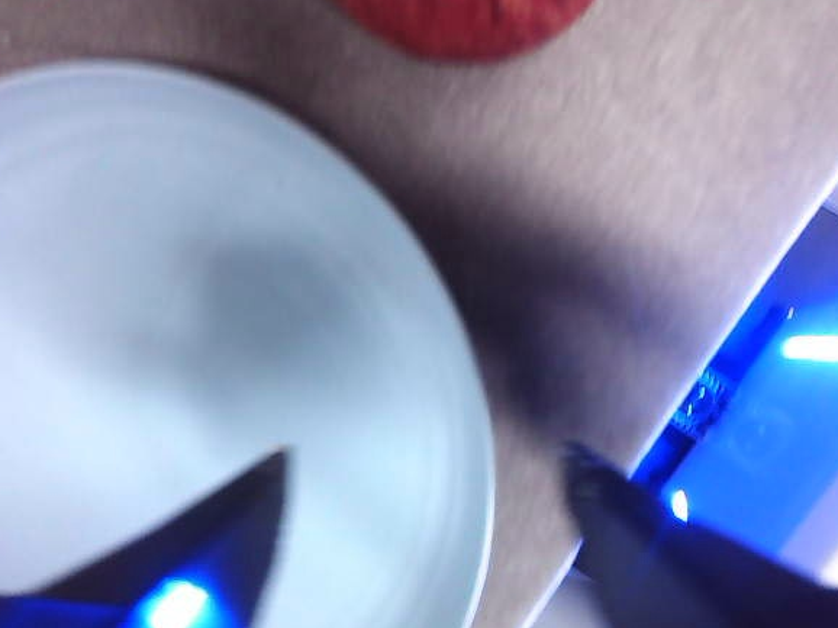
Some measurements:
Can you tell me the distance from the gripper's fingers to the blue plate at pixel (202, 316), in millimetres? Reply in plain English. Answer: The blue plate at pixel (202, 316) is located 89mm from the end effector's fingertips.
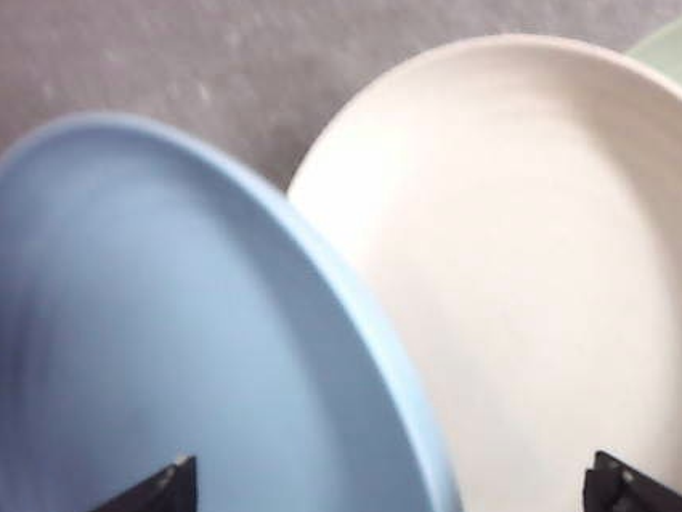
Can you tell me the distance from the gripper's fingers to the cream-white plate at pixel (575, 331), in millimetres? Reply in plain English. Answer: The cream-white plate at pixel (575, 331) is located 126mm from the end effector's fingertips.
